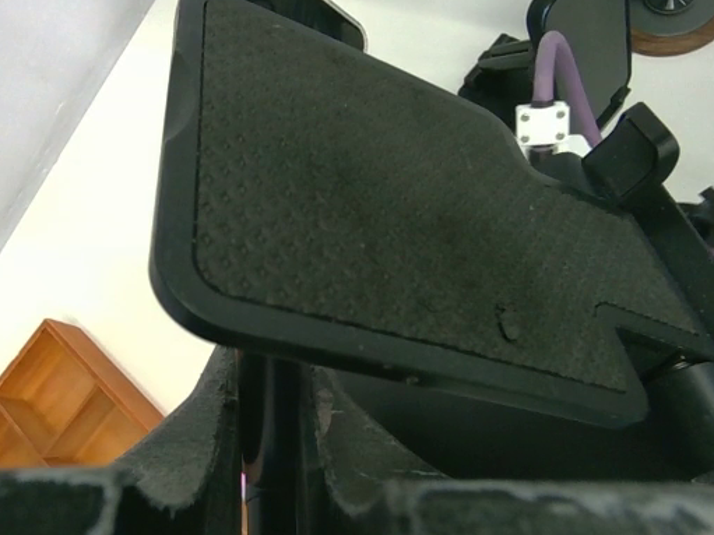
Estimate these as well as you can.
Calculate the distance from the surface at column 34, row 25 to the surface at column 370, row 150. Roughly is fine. 61cm.
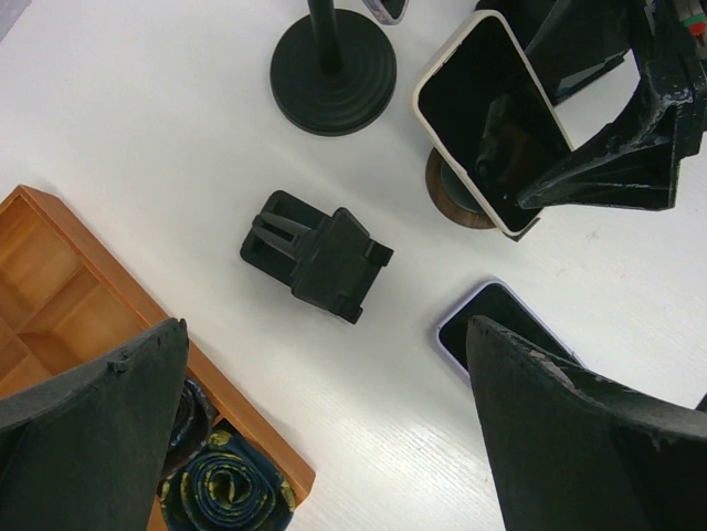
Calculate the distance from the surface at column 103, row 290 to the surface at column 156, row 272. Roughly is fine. 5cm.
